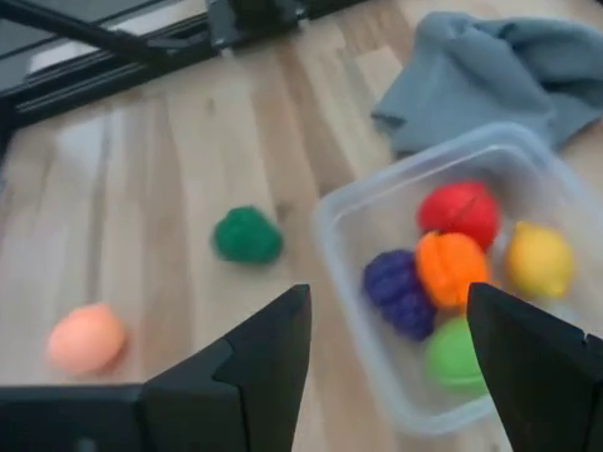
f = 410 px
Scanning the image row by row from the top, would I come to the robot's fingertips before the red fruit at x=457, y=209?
no
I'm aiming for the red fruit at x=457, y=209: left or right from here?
right
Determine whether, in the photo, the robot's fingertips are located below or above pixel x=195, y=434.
above
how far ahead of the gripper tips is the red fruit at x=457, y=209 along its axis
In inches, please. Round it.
approximately 7 in
